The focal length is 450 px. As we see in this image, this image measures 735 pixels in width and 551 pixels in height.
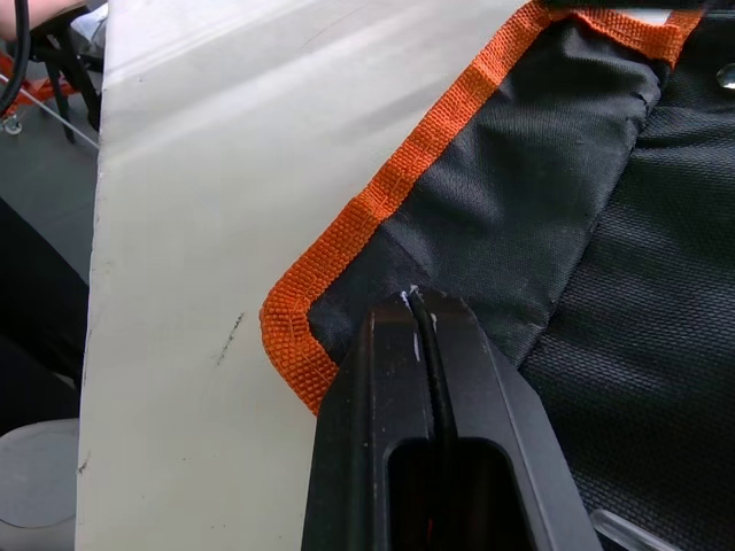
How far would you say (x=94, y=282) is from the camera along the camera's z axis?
0.447ft

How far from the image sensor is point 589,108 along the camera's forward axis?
0.120 metres

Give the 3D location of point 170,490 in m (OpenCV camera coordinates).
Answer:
(-0.040, 0.043, 0.090)

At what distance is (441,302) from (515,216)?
38mm

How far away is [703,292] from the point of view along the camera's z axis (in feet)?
0.297

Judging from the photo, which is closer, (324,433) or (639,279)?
(324,433)

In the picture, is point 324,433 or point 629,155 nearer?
point 324,433

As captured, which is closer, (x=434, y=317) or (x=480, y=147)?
(x=434, y=317)

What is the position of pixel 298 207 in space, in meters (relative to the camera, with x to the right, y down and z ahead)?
(-0.018, -0.018, 0.120)

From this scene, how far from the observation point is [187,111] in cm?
18.8

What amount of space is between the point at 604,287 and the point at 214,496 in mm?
90

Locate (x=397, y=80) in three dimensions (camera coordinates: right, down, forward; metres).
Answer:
(0.010, -0.065, 0.150)

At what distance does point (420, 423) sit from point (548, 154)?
0.084 meters

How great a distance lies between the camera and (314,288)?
0.108 meters

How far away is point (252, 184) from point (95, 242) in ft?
0.190

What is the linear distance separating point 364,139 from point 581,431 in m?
0.092

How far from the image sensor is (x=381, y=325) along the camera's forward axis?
0.076 metres

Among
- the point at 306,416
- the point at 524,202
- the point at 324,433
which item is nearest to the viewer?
the point at 324,433

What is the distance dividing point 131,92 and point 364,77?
0.416 feet

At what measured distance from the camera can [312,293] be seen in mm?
107

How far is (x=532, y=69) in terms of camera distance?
13.4 centimetres

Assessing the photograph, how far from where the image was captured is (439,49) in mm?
155

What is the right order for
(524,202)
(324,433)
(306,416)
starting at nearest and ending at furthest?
(324,433), (306,416), (524,202)
